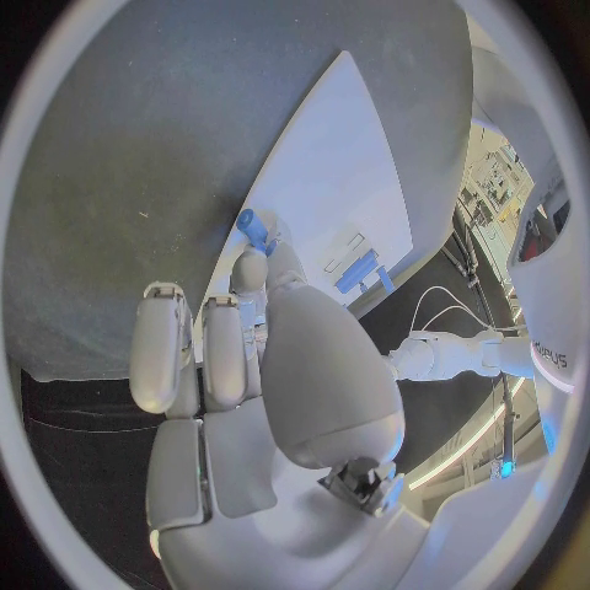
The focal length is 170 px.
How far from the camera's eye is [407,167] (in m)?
0.130

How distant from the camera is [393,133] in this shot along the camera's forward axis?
0.095 meters

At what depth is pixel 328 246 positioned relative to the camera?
177 millimetres

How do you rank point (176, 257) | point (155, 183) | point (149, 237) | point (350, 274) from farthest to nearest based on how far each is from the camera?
point (350, 274)
point (176, 257)
point (149, 237)
point (155, 183)

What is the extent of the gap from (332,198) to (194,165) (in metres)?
0.105

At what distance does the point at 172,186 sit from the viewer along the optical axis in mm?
75

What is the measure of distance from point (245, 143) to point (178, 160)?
0.123 ft

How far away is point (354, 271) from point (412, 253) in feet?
0.942

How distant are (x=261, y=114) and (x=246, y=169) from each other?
0.028 meters

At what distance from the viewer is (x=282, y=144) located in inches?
3.22

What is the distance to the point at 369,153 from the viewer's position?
104 mm

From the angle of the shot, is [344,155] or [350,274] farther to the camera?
[350,274]

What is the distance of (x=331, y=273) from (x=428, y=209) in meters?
0.215

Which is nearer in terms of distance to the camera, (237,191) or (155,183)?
(155,183)

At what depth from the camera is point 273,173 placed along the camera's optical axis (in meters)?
0.094

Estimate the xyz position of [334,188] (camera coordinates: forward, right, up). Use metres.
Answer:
(0.121, 0.037, 0.069)

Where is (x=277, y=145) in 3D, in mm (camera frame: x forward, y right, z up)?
(83, -7, 70)

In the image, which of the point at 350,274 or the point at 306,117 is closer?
the point at 306,117

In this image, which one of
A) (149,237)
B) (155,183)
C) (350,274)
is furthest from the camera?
(350,274)

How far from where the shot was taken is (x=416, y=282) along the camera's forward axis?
0.632 meters

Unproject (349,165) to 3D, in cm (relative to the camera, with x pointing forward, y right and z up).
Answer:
(10.8, 4.6, 8.0)

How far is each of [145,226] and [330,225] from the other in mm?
152

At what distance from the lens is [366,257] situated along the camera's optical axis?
0.635 ft
